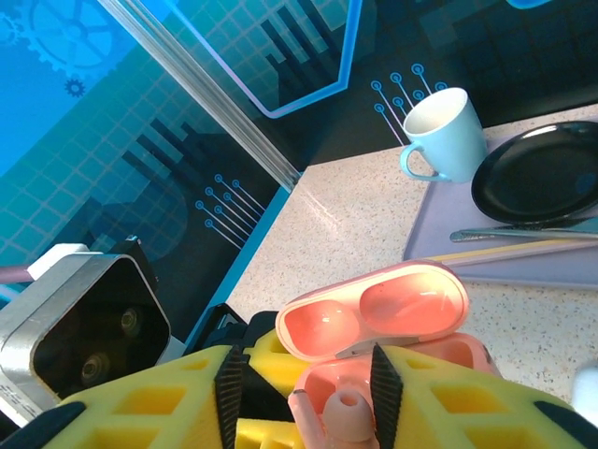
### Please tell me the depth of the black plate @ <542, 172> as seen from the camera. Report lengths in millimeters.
409mm

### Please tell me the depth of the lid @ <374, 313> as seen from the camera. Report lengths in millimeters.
107mm

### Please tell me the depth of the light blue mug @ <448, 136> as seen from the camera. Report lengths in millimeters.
433mm

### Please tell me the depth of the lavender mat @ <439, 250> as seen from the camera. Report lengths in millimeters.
448mm

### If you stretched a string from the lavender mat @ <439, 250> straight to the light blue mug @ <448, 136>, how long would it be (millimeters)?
137mm

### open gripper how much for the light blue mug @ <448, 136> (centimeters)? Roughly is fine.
10cm

